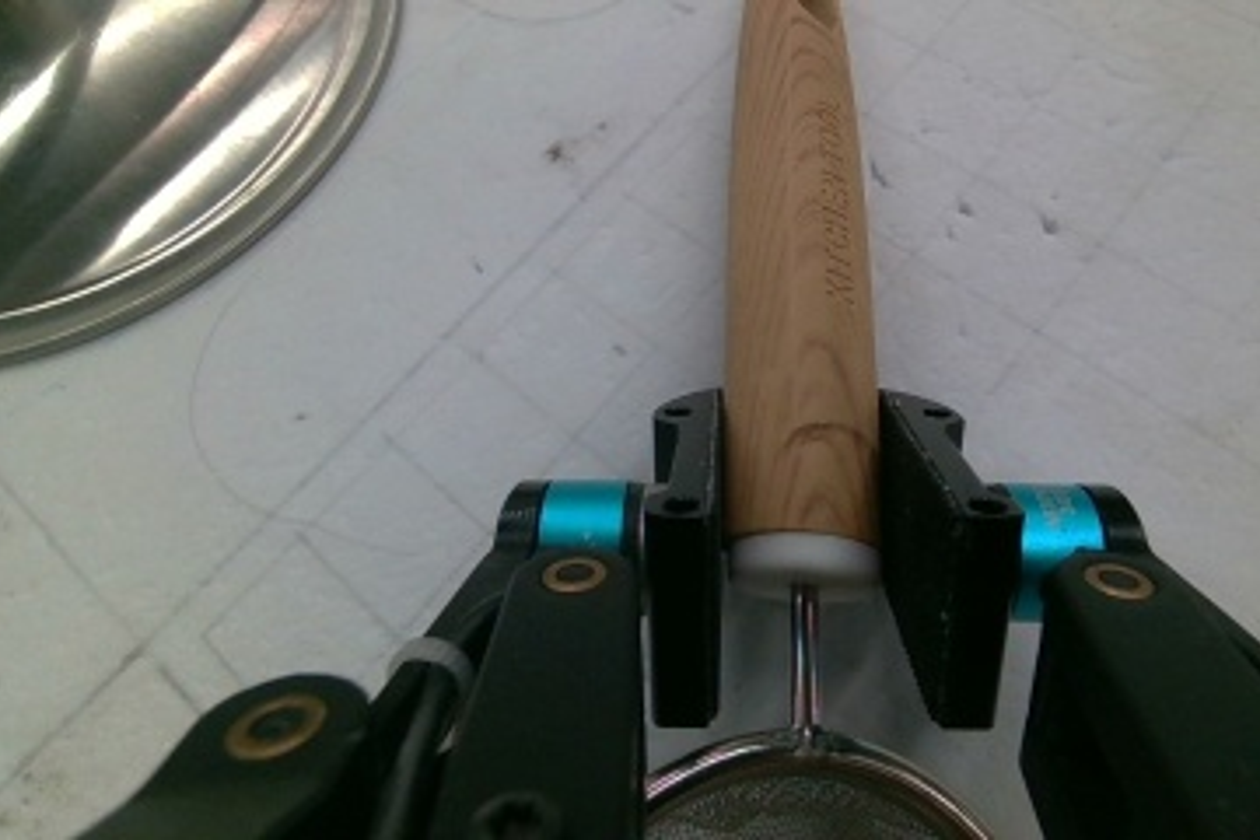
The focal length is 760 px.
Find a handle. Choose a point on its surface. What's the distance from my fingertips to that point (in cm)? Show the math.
Where the fingertips would meet: at (793, 470), depth ≈ 11.4 cm
Handle: at (803, 369), depth ≈ 8.7 cm
Forward = object depth - fingertip depth = 8.7 - 11.4 = -2.7 cm
Right of the fingertips ≈ -0.1 cm
Down from the fingertips ≈ -1.3 cm
Distance = √(forward² + right² + down²) = √((-2.7)² + (-0.1)² + (-1.3)²) = 3.0 cm
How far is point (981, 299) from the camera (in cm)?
12.6
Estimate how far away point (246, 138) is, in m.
0.15
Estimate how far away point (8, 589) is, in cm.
12.0
